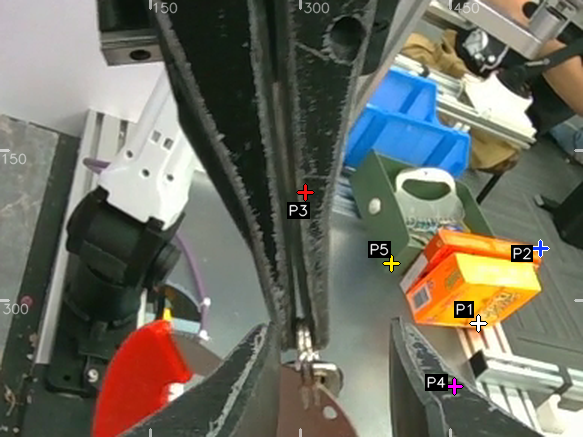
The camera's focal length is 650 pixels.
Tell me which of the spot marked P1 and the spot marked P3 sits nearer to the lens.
the spot marked P3
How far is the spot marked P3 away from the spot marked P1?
about 753mm
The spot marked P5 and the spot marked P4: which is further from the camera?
the spot marked P5
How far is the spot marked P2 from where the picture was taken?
about 2916mm
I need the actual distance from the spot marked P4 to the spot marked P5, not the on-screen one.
about 758mm
